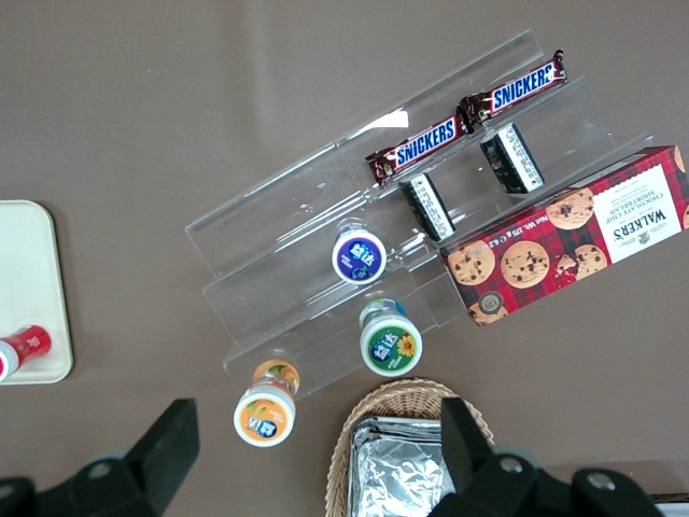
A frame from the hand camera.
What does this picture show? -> A robot gripper is over a grey surface with a clear divided tray holding chocolate bars and other small items, along with a cookie box, round-lidded containers, a wicker basket with a foil package and a white tray.
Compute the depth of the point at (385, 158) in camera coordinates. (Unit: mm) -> 458 millimeters.
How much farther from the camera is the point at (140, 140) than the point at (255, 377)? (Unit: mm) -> 119 millimeters.
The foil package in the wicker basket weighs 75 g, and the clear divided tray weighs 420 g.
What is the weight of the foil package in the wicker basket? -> The foil package weighs 75 g.
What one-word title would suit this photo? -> Snacks
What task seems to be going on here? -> Sorting items into a clear organizer
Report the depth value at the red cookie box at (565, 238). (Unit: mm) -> 407 millimeters.
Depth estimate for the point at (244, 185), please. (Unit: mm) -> 564 millimeters.
